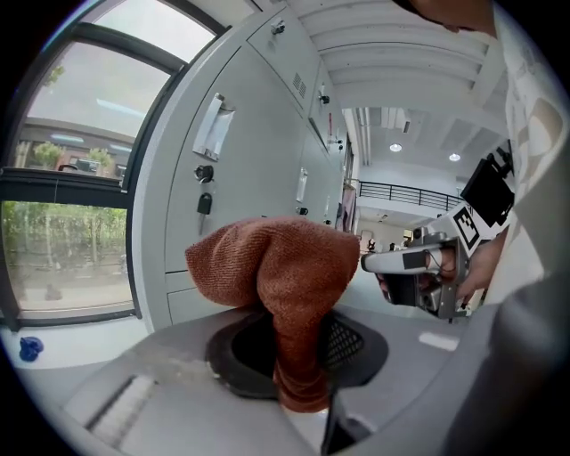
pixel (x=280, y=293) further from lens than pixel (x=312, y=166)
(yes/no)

no

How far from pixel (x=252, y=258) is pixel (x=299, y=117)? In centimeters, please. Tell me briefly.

Going straight from pixel (x=299, y=117) to pixel (x=252, y=258) covers 41.2 cm.

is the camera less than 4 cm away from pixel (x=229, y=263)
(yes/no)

no

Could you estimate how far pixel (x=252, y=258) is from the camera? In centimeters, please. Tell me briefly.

Pixel (x=252, y=258) lies at roughly 7.0 cm from the camera.

